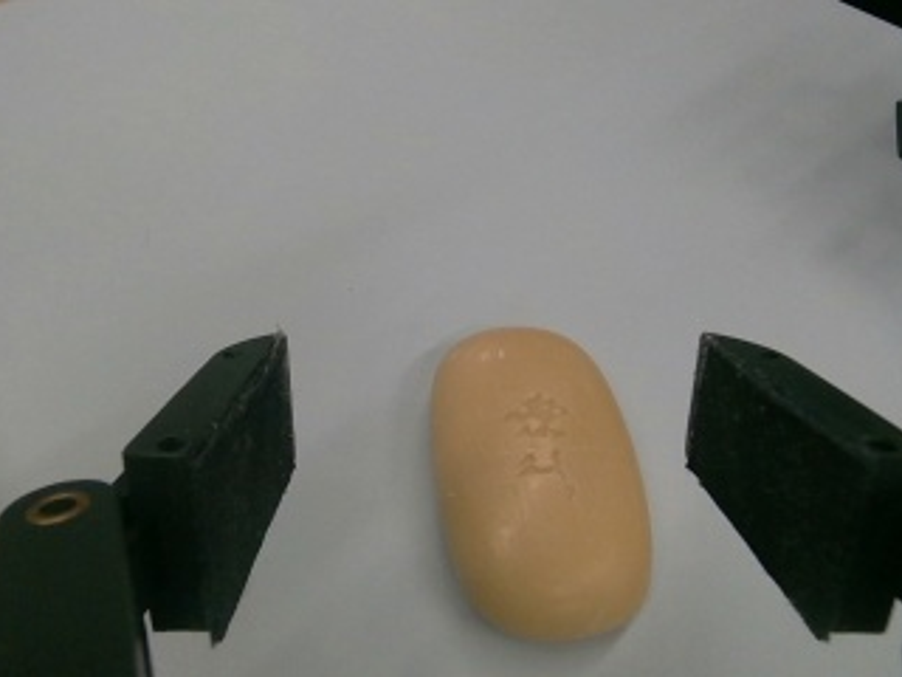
In real life, the soap bar at pixel (539, 486) is about 4 inches long.
The soap bar at pixel (539, 486) is approximately 2 inches in width.
